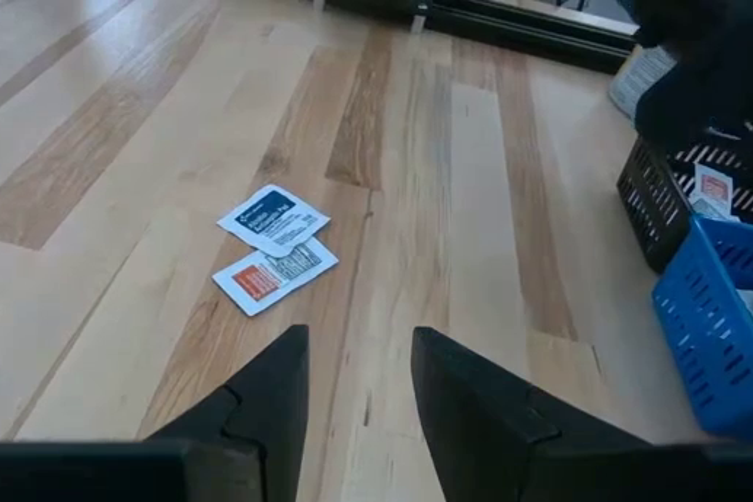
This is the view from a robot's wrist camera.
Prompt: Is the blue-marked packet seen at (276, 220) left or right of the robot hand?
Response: left

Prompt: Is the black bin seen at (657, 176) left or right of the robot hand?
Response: right

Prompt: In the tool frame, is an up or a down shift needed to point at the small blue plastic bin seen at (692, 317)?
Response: down

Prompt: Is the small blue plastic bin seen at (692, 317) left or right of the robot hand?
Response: right

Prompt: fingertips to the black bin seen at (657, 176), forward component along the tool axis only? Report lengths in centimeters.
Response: 21.2 centimeters

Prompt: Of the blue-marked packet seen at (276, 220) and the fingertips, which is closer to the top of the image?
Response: the blue-marked packet seen at (276, 220)

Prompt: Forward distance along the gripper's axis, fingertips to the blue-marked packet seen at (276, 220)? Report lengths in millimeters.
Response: 180 millimeters

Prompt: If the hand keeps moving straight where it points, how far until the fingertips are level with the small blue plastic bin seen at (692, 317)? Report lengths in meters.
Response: 0.126 meters

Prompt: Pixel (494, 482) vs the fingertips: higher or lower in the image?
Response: lower

